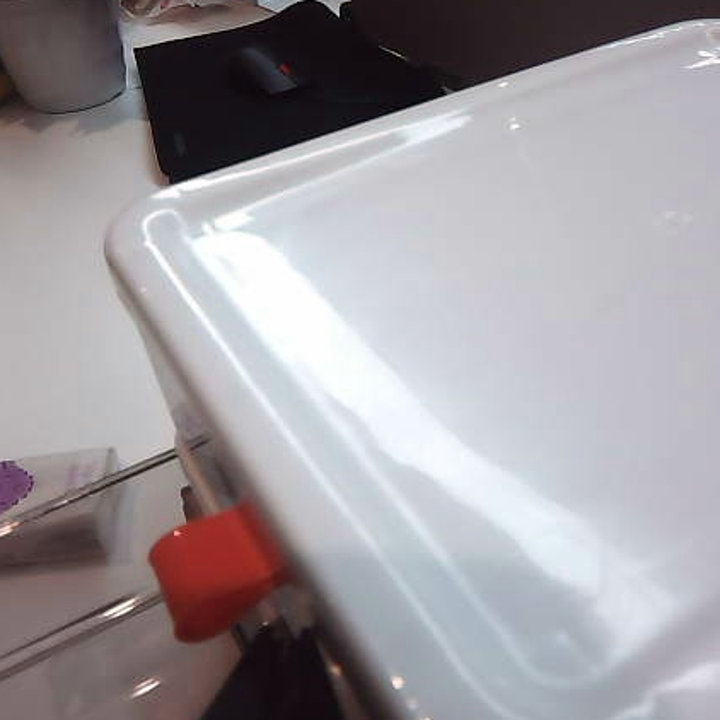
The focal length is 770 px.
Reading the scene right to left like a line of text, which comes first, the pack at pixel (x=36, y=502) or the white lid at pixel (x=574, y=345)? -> the white lid
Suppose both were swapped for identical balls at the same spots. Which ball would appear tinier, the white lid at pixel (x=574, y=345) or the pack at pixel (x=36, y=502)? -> the pack
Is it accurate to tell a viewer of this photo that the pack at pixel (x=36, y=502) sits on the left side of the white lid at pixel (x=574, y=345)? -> yes
